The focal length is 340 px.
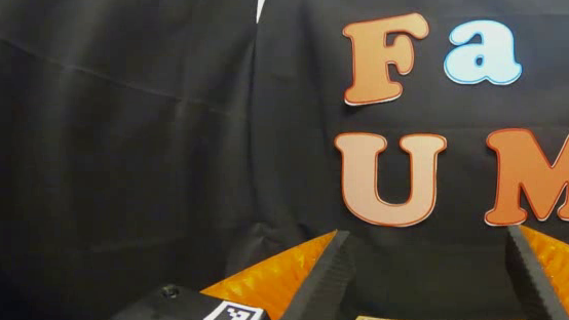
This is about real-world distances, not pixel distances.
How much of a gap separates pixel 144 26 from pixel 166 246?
0.57 metres

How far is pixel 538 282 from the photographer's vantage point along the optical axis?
84 mm

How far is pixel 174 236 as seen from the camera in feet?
2.56

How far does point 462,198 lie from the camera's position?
29.92 inches

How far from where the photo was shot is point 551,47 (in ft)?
2.02

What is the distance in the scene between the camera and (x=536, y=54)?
643 millimetres

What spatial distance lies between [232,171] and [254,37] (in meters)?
0.53

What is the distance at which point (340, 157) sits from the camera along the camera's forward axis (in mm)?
958

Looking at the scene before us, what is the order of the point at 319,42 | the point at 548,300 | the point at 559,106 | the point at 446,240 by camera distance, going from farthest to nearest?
the point at 319,42
the point at 446,240
the point at 559,106
the point at 548,300

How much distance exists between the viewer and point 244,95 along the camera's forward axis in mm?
1068

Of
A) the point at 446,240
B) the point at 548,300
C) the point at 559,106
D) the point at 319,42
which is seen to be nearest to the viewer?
the point at 548,300

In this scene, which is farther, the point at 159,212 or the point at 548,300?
the point at 159,212

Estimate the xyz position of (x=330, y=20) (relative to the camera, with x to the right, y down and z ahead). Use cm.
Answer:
(13.0, -52.5, 100.0)

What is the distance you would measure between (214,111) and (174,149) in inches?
8.10

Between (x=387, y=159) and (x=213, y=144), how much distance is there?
496 millimetres

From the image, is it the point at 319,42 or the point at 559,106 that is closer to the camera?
the point at 559,106

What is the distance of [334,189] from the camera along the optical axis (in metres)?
0.97

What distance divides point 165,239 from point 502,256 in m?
0.85

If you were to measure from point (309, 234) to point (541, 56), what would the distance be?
3.019ft

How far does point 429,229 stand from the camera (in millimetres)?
813

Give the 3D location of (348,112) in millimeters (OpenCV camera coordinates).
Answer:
(189, -160, 946)

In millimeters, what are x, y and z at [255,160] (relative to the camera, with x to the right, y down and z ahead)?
(-96, 5, 1076)
